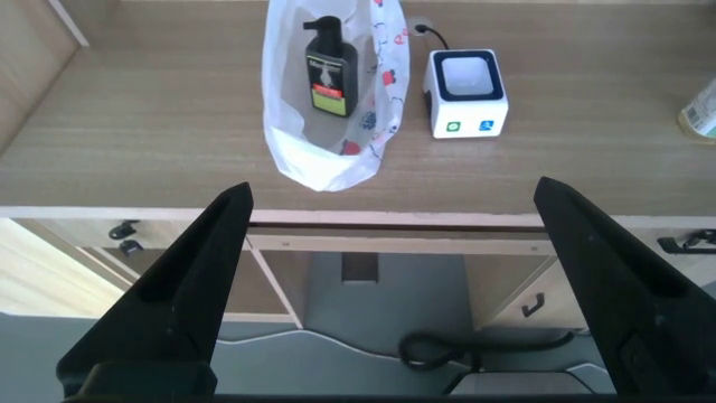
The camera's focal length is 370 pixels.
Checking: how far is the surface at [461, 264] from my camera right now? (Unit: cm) approximately 117.8 cm
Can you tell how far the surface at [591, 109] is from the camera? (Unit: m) approximately 0.545 m
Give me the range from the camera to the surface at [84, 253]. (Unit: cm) approximately 66.8 cm
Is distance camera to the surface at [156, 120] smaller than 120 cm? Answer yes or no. yes
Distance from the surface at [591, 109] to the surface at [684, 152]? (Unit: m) approximately 0.130 m
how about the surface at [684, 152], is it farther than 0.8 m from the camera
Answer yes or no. no
